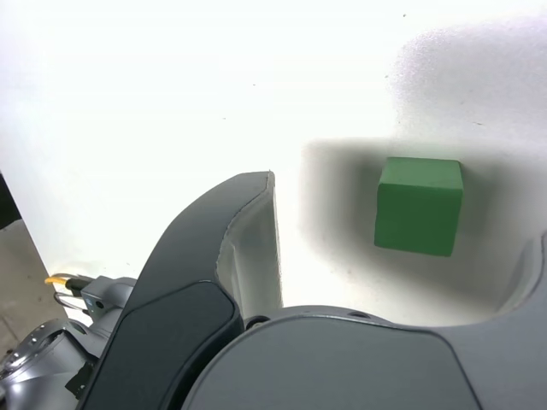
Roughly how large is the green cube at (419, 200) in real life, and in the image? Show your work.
True size ≈ 5.4 cm
Edges: (416, 252), (423, 158)
Size in pixels = √((423 − 416)² + (252 − 158)²) = 94 px
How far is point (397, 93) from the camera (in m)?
0.183
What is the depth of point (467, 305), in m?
0.226
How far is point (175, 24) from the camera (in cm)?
21.4
